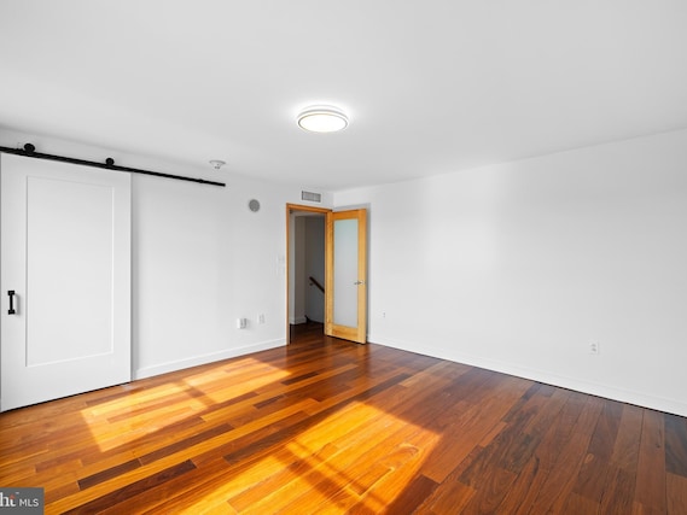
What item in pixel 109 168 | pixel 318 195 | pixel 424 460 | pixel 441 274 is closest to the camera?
pixel 424 460

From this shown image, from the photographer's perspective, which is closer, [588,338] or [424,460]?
[424,460]

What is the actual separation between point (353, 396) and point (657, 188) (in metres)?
3.42

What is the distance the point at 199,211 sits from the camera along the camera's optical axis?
4.11 meters

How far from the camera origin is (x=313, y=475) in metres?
2.04

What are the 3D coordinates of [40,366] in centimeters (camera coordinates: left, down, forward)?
(278, 100, 301)

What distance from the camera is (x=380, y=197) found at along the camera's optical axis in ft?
16.9

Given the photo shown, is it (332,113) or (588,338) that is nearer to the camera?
(332,113)

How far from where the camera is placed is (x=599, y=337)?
127 inches

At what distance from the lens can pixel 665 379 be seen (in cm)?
288

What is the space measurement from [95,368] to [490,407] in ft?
12.7

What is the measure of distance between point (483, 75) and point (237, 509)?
9.34ft

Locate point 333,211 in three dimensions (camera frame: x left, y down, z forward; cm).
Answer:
(16, -80, 566)

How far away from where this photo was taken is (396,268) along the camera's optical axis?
495cm

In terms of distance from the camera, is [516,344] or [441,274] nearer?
[516,344]

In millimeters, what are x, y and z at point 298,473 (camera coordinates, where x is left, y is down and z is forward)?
(281, 1368, 2062)

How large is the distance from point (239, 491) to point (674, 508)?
8.00ft

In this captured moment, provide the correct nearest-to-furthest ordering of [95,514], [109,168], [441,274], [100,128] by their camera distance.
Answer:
1. [95,514]
2. [100,128]
3. [109,168]
4. [441,274]

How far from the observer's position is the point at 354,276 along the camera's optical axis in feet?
17.7

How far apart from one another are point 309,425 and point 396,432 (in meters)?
0.70

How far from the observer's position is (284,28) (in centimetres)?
156

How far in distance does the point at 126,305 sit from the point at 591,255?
15.9ft

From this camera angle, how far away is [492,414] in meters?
2.85
